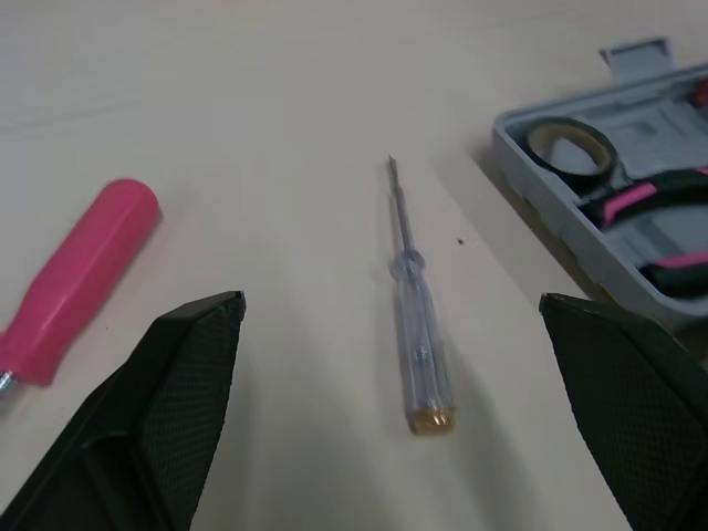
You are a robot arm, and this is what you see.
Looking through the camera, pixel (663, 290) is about 153mm away.
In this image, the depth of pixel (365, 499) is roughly 122mm.
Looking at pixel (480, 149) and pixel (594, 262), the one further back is pixel (480, 149).
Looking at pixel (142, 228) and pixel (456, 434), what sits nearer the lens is pixel (456, 434).
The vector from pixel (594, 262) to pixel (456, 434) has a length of 86mm.
